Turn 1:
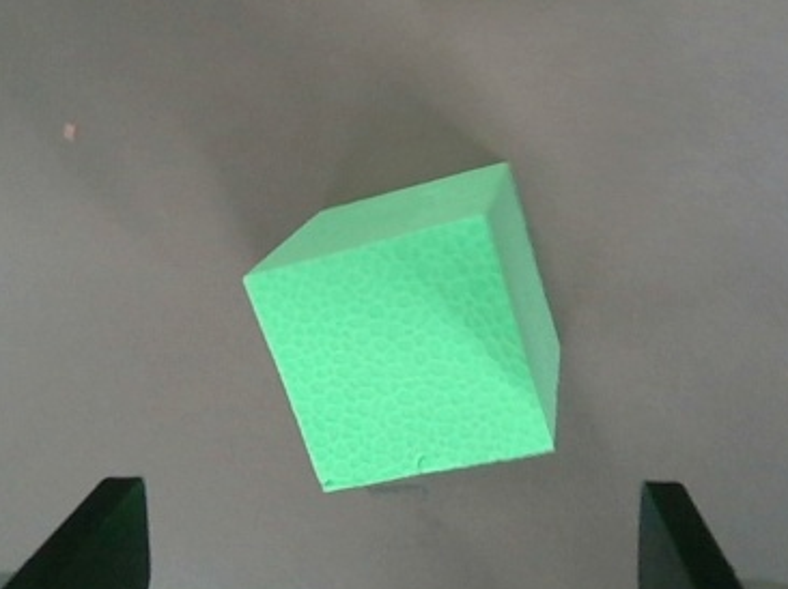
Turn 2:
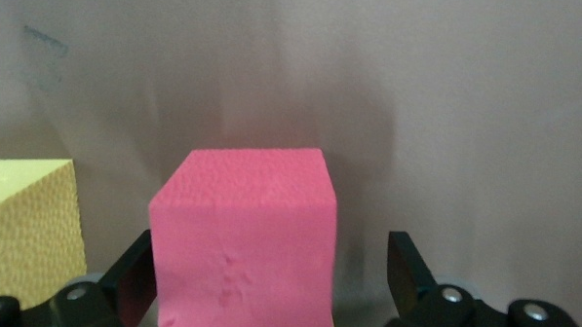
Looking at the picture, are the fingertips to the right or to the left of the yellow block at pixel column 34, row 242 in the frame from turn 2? right
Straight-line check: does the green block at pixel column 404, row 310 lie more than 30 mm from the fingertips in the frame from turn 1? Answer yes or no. Yes.
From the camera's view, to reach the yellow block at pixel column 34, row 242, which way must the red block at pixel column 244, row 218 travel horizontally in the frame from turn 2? left
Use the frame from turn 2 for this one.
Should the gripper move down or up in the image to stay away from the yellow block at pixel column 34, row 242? down
